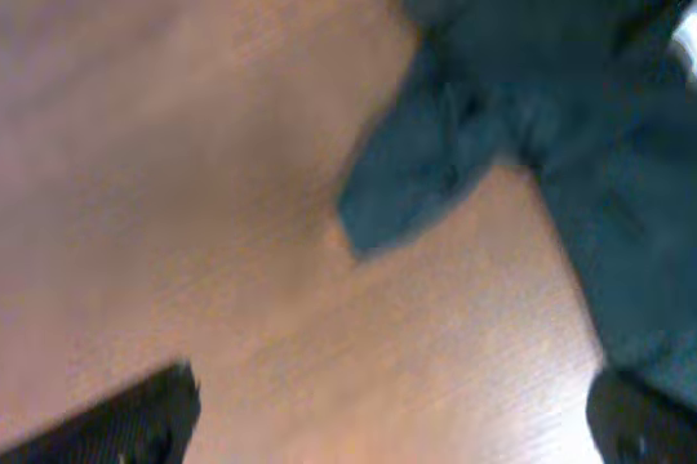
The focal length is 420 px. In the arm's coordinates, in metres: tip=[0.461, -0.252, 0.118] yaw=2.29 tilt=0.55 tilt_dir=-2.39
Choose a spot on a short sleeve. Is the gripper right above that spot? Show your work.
Short sleeve: at (416, 174)
Going straight down, the gripper lands at: (398, 324)
Error right in the image ≈ 0.010 m
Error up in the image ≈ 0.081 m
Image right, in the arm's axes = (cos(yaw), sin(yaw)) = (cos(2.29), sin(2.29)) = (-0.659, 0.752)
Image up, in the arm's axes = (-sin(yaw), cos(yaw)) = (-0.752, -0.659)
Move = error right · image right + error up · image up = 0.010 · (-0.659, 0.752) + 0.081 · (-0.752, -0.659) = (-0.068, -0.046) m
Target = tip + move = (0.461, -0.252) + (-0.068, -0.046) = (0.393, -0.298) m
Length of the move = √((-0.068)² + (-0.046)²) = 0.082 m
Lined up (within 0.02 m)? 0.082 ≥ 0.02, so no
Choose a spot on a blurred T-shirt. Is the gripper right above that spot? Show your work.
Blurred T-shirt: at (655, 221)
Going straight down, the gripper lands at: (398, 324)
Error right in the image ≈ 0.134 m
Error up in the image ≈ 0.056 m
Image right, in the arm's axes = (cos(yaw), sin(yaw)) = (cos(2.29), sin(2.29)) = (-0.659, 0.752)
Image up, in the arm's axes = (-sin(yaw), cos(yaw)) = (-0.752, -0.659)
Move = error right · image right + error up · image up = 0.134 · (-0.659, 0.752) + 0.056 · (-0.752, -0.659) = (-0.130, 0.064) m
Target = tip + move = (0.461, -0.252) + (-0.130, 0.064) = (0.331, -0.188) m
Length of the move = √((-0.130)² + 0.064²) = 0.145 m
Lined up (within 0.02 m)? 0.145 ≥ 0.02, so no
